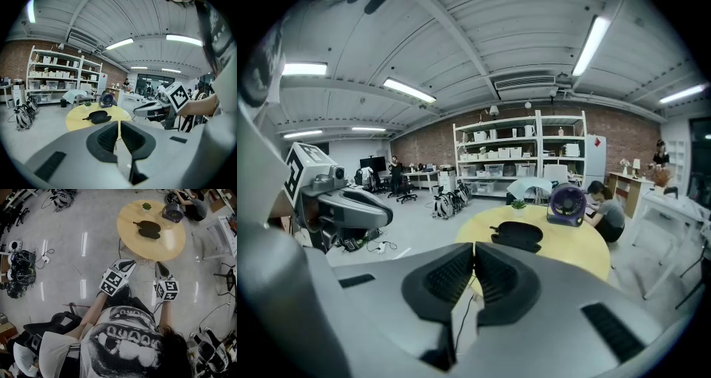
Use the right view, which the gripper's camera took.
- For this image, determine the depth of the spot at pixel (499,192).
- The depth of the spot at pixel (499,192) is 2.7 m.
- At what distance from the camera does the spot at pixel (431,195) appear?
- The depth of the spot at pixel (431,195) is 3.4 m.
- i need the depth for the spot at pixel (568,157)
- The image puts the spot at pixel (568,157) at a depth of 1.8 m.
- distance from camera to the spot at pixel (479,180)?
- The estimated depth of the spot at pixel (479,180) from the camera is 3.0 m.
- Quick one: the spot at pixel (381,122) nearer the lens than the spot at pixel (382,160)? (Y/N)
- Y
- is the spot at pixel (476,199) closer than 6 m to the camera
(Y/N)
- Y
